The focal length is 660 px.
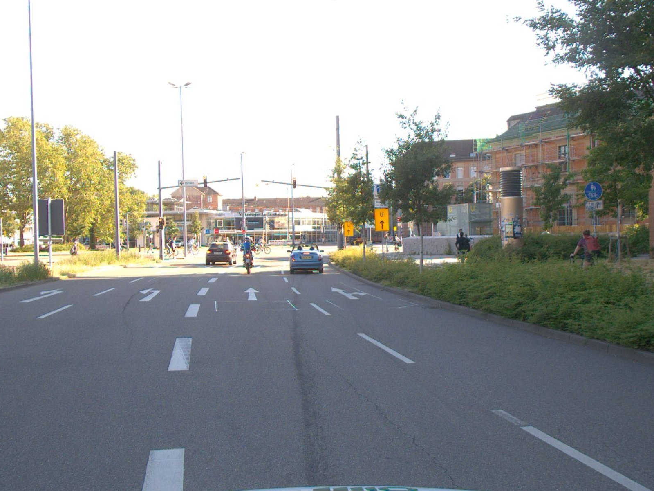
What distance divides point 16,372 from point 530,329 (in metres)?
8.29

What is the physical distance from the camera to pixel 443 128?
2068cm

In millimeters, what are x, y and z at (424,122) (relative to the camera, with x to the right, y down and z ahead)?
(3078, -3722, 20901)

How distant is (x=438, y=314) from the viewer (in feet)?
47.5

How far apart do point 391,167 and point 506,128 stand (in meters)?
55.0

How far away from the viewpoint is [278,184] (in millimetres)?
51880

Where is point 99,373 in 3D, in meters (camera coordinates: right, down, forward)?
(-2.68, 1.44, 7.80)

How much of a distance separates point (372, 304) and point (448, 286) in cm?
194

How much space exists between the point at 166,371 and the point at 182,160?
169 feet

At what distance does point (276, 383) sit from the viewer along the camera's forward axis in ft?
24.0

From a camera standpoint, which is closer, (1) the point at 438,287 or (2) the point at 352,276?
(1) the point at 438,287

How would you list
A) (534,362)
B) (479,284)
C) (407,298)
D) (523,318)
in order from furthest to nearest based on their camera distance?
(407,298) > (479,284) > (523,318) > (534,362)

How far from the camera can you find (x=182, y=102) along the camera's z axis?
57765mm

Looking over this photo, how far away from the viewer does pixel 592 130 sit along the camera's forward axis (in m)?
10.1

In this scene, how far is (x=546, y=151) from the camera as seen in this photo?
210 feet

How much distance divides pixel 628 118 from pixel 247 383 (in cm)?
597

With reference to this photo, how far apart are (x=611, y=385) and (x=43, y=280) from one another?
22.4m

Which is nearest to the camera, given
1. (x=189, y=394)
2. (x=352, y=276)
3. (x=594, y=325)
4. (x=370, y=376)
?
(x=189, y=394)

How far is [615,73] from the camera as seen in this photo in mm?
10470

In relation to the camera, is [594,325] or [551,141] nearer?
[594,325]

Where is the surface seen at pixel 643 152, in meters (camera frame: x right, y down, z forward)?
(4.56, -1.27, 9.46)

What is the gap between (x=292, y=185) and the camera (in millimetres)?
51721

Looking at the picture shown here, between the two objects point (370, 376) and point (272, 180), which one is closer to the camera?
point (370, 376)
